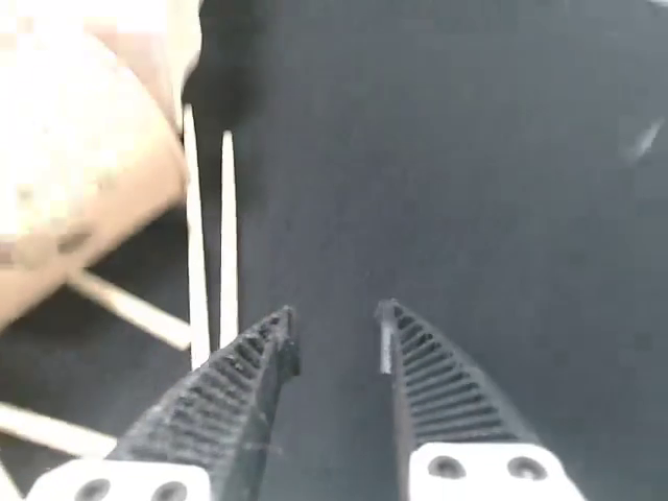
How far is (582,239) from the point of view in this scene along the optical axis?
0.754 ft

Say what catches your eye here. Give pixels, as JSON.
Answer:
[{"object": "cup", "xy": [74, 177]}]

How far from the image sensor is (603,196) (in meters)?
0.24

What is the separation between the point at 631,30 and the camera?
0.999 ft

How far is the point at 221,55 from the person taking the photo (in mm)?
246

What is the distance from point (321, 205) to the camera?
0.22 meters

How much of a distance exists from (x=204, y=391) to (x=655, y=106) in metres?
0.30

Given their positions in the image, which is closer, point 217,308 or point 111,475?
point 111,475

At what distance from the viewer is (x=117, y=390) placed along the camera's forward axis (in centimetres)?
17.0

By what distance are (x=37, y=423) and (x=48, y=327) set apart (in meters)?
0.03

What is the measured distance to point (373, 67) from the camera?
0.26m

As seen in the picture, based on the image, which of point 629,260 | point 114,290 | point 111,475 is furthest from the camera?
point 629,260

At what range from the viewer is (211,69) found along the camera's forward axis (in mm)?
241

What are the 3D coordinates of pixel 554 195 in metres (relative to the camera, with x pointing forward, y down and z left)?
(0.239, -0.024, -0.114)

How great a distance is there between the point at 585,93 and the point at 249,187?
0.661ft

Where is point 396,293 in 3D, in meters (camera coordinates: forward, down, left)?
(0.203, 0.022, -0.029)

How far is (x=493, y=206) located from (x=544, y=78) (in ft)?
0.32

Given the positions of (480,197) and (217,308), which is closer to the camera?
(217,308)
